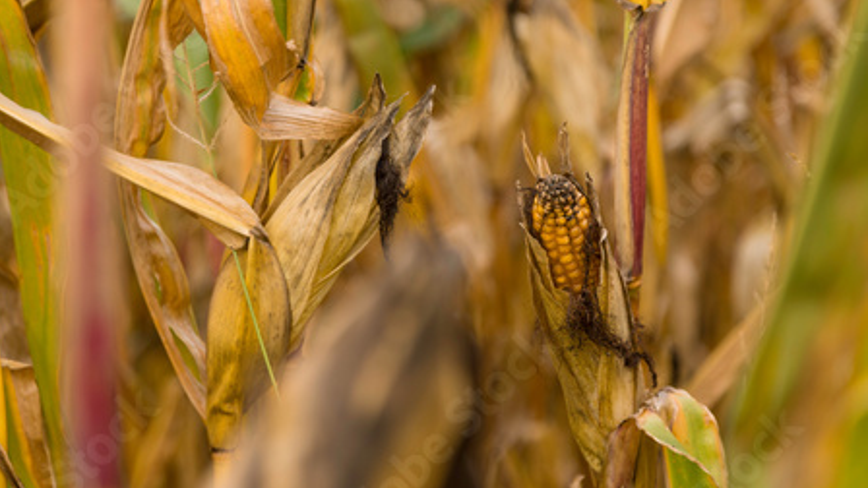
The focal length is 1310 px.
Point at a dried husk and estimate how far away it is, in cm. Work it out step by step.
Pixel: (301, 254)
Edges: (212, 444), (425, 95)
Apparent size = √((425 - 212)² + (444 - 95)²) = 409 px
Real size ≈ 25.1 cm
Distance from the camera = focal length · real size / apparent size = 1310 · 25.1 / 409 = 80.4 cm
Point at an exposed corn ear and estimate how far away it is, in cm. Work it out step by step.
Pixel: (582, 308)
Edges: (543, 161), (601, 467)
Apparent size = √((601 - 543)² + (467 - 161)²) = 311 px
Real size ≈ 20.1 cm
Distance from the camera = focal length · real size / apparent size = 1310 · 20.1 / 311 = 84.7 cm
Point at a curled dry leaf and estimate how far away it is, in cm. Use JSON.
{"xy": [134, 217], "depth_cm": 85.5}
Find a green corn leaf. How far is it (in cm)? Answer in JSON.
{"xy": [24, 175], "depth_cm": 91.6}
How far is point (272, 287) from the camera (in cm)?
79.2
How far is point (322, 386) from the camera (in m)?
0.54
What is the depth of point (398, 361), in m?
0.54
